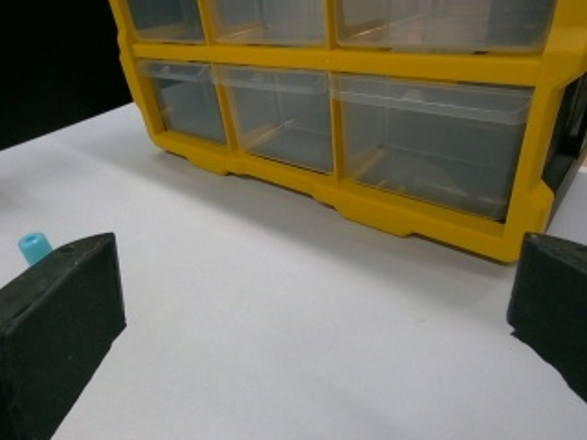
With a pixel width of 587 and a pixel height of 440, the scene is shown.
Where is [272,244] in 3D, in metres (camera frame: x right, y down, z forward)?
(-0.016, 0.018, 0.290)

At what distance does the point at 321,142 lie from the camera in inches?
11.89

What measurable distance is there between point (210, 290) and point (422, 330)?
130mm

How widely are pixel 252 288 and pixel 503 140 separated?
16.7cm

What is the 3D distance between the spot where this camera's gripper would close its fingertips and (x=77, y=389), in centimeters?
6.5

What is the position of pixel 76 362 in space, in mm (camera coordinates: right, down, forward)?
(-41, 27, 73)

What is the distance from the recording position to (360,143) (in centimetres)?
27.9

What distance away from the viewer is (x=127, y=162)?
45.0cm

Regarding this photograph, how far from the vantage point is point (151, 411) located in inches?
7.44

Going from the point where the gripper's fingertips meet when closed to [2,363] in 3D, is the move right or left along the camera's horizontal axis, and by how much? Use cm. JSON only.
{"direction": "left", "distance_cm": 4.6}

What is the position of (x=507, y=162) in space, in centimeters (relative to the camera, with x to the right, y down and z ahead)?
(11.5, -3.1, 22.0)

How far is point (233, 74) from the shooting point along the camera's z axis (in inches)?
12.29

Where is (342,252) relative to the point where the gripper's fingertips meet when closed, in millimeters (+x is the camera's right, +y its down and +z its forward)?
(28, 15, 160)

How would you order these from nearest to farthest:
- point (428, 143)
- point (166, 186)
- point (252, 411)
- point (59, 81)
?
point (252, 411) < point (428, 143) < point (166, 186) < point (59, 81)

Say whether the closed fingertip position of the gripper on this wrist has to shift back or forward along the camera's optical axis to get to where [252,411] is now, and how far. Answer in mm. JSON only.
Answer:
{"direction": "forward", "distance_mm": 71}

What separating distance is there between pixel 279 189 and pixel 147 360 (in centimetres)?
18.7

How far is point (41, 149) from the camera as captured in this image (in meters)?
0.521

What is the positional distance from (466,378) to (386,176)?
14.1cm

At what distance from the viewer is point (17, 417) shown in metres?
0.058

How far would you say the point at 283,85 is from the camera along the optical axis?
28.1 cm

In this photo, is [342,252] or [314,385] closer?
[314,385]

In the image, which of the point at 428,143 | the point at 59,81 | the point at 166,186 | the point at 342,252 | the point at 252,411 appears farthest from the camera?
the point at 59,81

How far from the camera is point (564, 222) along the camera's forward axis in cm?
27.3

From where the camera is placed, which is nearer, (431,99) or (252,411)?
(252,411)

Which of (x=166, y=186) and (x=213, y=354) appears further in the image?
(x=166, y=186)

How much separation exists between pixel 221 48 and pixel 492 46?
20.1 centimetres

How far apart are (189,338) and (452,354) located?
0.457 ft
